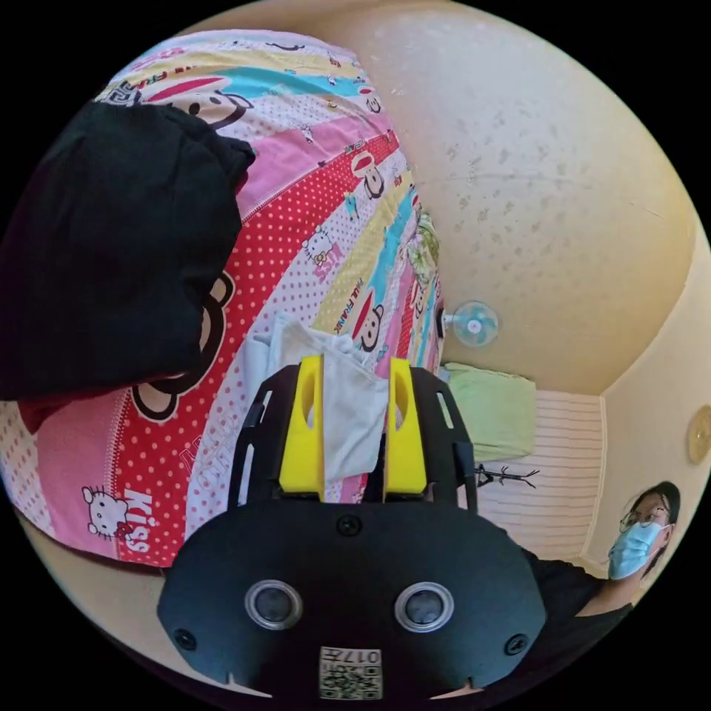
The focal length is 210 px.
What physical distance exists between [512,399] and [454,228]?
207.4 cm

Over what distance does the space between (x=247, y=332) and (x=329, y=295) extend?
216 mm

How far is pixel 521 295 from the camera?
1320 millimetres

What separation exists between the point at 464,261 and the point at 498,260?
247 mm

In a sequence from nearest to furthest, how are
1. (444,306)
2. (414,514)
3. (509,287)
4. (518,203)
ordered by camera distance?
(414,514) < (518,203) < (509,287) < (444,306)

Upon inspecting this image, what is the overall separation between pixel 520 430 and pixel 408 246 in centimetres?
236.4

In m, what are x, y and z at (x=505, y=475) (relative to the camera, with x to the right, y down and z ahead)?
(1.749, 1.352, 1.910)

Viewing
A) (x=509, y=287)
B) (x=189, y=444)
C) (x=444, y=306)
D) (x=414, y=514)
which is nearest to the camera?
(x=414, y=514)

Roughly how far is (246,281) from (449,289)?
5.516 ft

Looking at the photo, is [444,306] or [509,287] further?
[444,306]

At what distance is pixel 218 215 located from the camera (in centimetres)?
14.1

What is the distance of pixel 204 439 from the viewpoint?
8.99 inches

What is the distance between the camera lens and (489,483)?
6.604 ft

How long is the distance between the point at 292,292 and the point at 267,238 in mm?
107

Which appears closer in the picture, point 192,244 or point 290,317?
point 192,244

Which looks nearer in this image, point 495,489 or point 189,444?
point 189,444

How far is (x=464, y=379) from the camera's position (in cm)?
239.7

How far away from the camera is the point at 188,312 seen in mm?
141

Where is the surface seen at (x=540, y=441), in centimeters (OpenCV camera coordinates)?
(234.3, 101.4, 197.2)

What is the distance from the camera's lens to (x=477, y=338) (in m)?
1.468

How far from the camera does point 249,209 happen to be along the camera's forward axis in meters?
0.249

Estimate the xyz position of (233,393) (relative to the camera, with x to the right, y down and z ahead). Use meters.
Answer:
(-0.183, 0.045, 0.270)

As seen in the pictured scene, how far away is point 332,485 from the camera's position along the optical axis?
0.510 m
